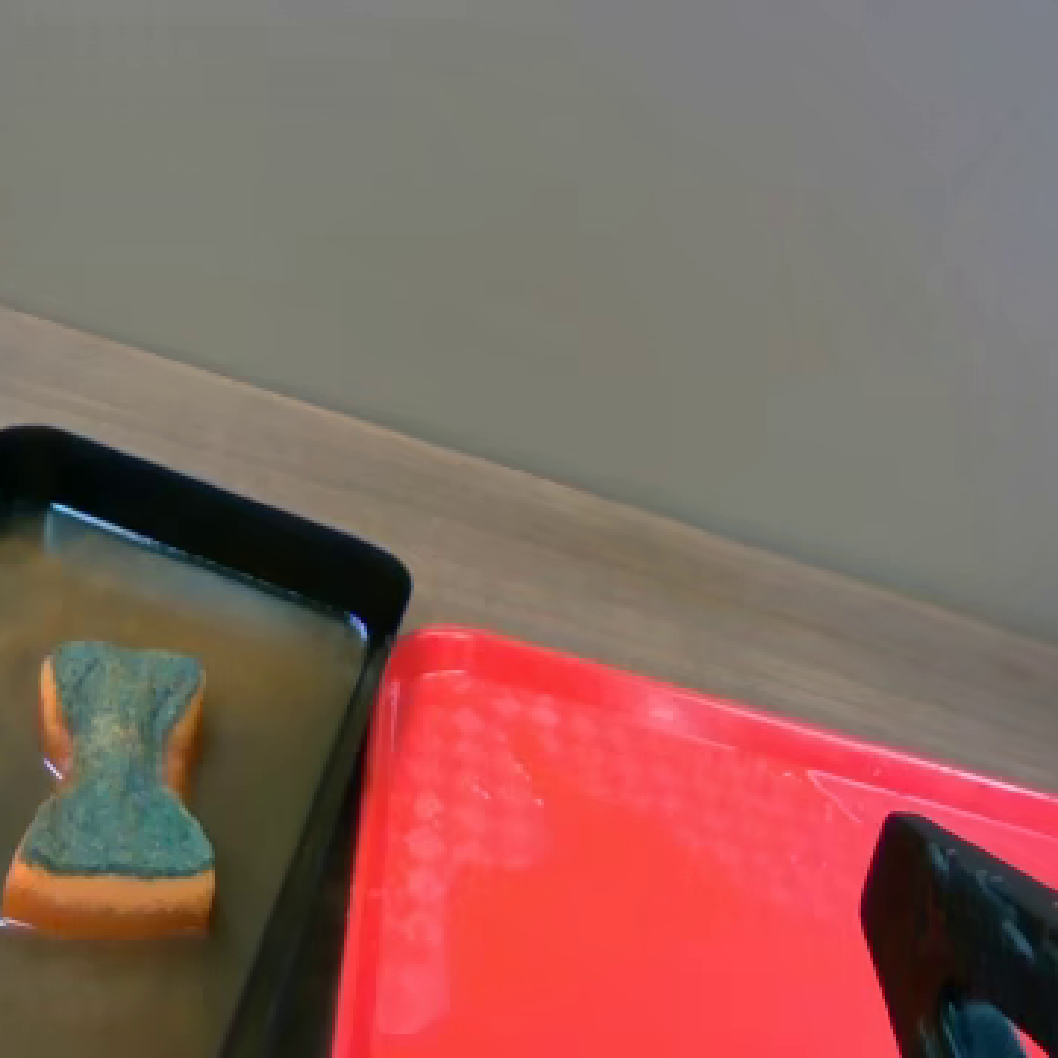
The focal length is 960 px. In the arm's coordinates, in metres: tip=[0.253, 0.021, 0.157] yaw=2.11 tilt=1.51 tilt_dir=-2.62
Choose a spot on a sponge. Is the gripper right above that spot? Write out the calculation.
Sponge: at (113, 862)
Going straight down, the gripper lands: below the image
Error right in the image ≈ -0.033 m
Error up in the image ≈ 0.108 m
Image right, in the arm's axes = (cos(yaw), sin(yaw)) = (cos(2.11), sin(2.11)) = (-0.513, 0.858)
Image up, in the arm's axes = (-sin(yaw), cos(yaw)) = (-0.858, -0.513)
Move = error right × image right + error up × image up = -0.033 × (-0.513, 0.858) + 0.108 × (-0.858, -0.513) = (-0.076, -0.084) m
Goal = tip + move = (0.253, 0.021) + (-0.076, -0.084) = (0.177, -0.063) m
Length of the move = √((-0.076)² + (-0.084)²) = 0.113 m
Lined up (within 0.02 m)? 0.113 ≥ 0.02, so no
